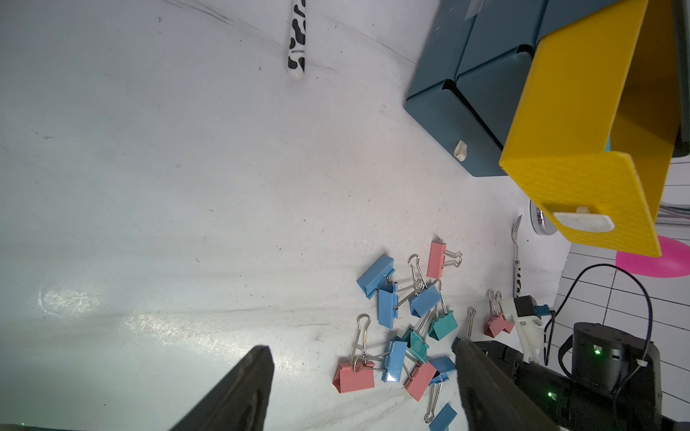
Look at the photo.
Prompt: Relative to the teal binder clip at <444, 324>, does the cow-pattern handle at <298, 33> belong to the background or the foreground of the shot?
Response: The foreground.

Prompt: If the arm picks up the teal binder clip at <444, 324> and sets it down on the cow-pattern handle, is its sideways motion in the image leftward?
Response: Yes.

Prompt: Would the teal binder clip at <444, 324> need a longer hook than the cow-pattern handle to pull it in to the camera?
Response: Yes.

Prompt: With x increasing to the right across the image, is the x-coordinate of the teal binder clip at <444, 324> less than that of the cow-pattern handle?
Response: No.

